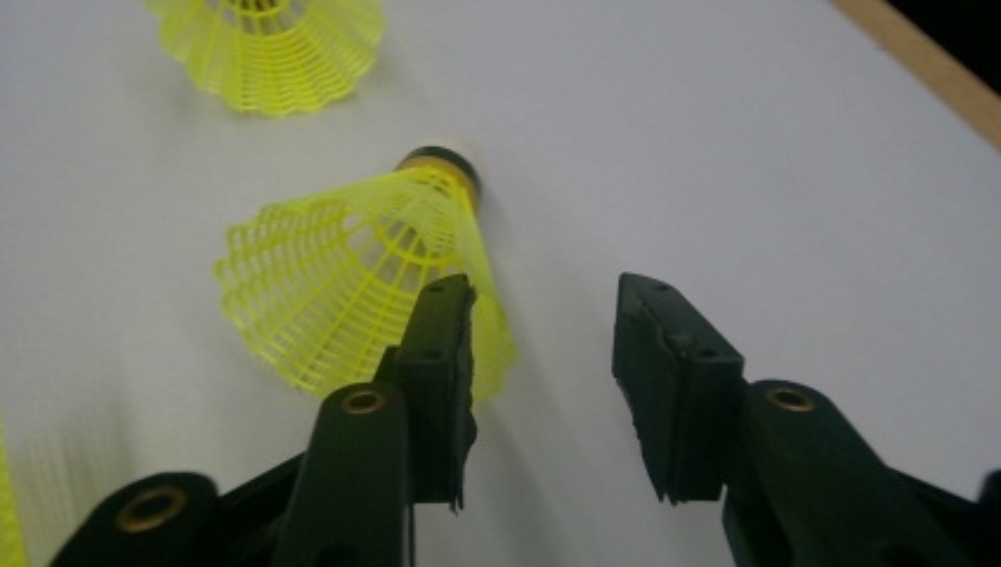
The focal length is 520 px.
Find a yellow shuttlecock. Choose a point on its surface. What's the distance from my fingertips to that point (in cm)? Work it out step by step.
Where the fingertips would meet: at (540, 313), depth ~ 11.2 cm
Yellow shuttlecock: at (279, 53), depth ~ 17.6 cm
Ahead = object depth - fingertip depth = 17.6 - 11.2 = 6.4 cm
Right of the fingertips ~ -8.5 cm
Down from the fingertips ~ -8.6 cm
Straight-line distance = sqrt(ahead**2 + right**2 + down**2) = sqrt(6.4**2 + (-8.5)**2 + (-8.6)**2) = 13.7 cm
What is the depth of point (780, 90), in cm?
23.9
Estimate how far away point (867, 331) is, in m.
0.179
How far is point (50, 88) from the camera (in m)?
0.160
